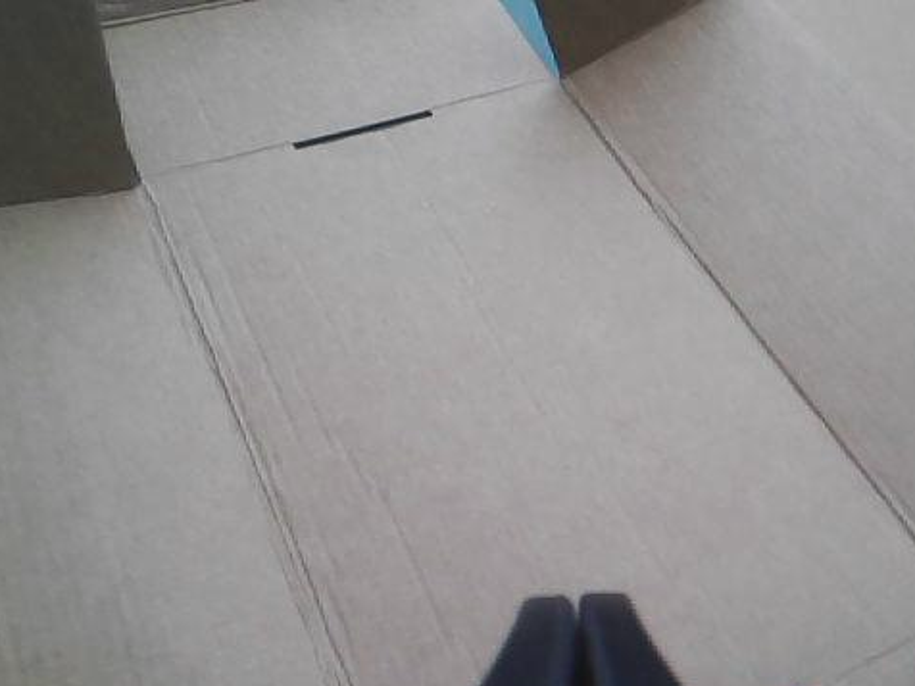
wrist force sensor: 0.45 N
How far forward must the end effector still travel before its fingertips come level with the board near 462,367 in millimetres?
206mm more.
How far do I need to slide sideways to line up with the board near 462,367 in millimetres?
35mm left or so.
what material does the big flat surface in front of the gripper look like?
brown corrugated cardboard
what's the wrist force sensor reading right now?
The wrist force sensor reads 0.45 N.
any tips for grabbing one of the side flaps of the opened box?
Pinch it lightly by a free edge and swing it along its crease so it doesn't bend or tear.
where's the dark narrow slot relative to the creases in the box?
on the crease at the far end of the middle panel
